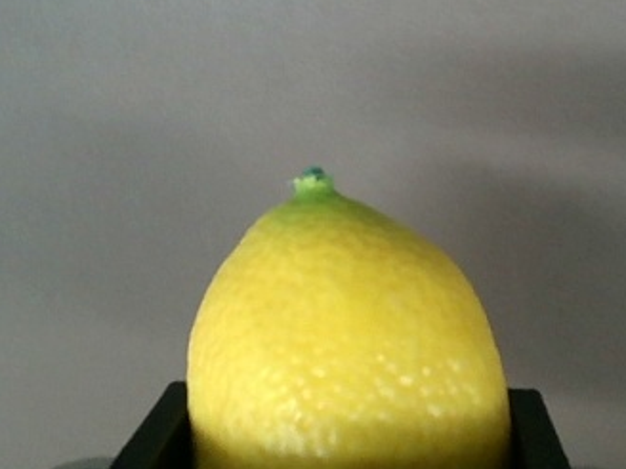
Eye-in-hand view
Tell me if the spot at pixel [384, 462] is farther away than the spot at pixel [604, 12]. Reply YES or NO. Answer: NO
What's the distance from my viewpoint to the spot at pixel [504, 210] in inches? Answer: approximately 10.8 inches
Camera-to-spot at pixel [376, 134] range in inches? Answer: approximately 10.8 inches
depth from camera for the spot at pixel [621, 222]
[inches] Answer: approximately 10.5 inches
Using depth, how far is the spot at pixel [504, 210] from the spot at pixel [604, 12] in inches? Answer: approximately 3.2 inches
